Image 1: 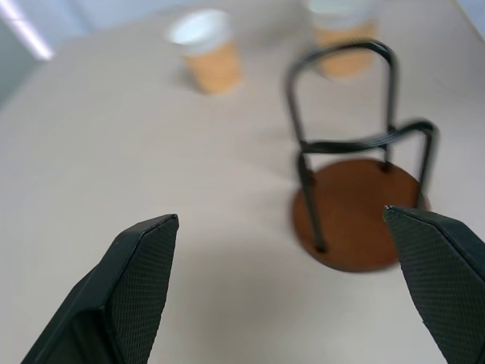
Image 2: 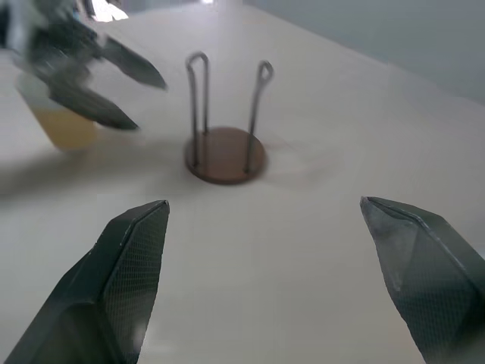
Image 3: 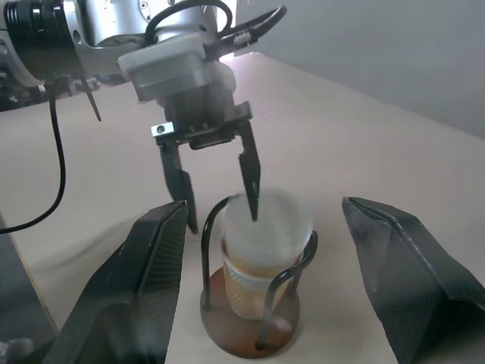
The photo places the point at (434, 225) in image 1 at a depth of 7.7 centimeters.
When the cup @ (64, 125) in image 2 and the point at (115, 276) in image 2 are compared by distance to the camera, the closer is the point at (115, 276) in image 2.
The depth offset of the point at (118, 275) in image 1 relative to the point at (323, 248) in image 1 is -16.5 centimeters.
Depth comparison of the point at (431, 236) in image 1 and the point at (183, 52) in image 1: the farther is the point at (183, 52) in image 1.
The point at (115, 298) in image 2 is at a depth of 6.2 centimeters.
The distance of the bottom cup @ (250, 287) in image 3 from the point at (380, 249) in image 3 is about 18.1 centimeters.
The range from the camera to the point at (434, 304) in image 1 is 7.6 centimeters.
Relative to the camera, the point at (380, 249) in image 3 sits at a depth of 7.7 centimeters.
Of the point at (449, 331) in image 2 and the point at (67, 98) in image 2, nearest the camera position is the point at (449, 331) in image 2.
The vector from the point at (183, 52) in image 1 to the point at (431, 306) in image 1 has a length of 36.6 centimeters.
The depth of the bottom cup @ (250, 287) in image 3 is 24.3 centimeters.
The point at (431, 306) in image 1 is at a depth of 7.7 centimeters.
